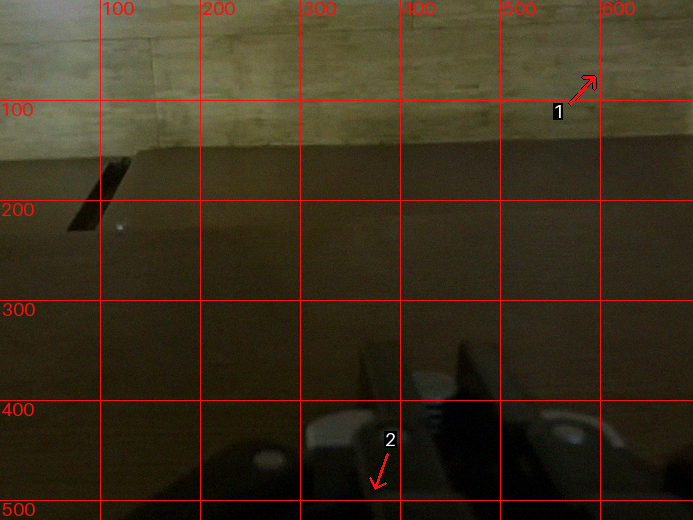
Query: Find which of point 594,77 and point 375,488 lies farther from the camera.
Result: point 594,77
